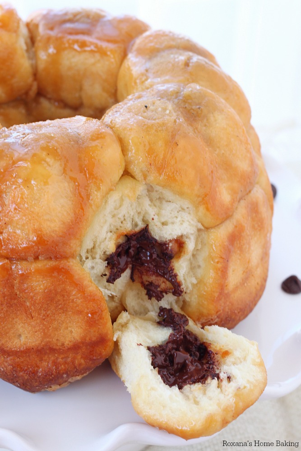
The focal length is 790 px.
### How far back from the lens is the melted chocolate near (x=182, y=354)?
a. 167 millimeters
b. 331 millimeters
b

### How far back from the lens is the torn bread piece?
a. 125 millimeters
b. 203 millimeters
c. 328 millimeters
c

### How far back from the lens is the point at (x=286, y=269)?
a. 196 millimeters
b. 418 millimeters
c. 286 millimeters
d. 134 millimeters
b

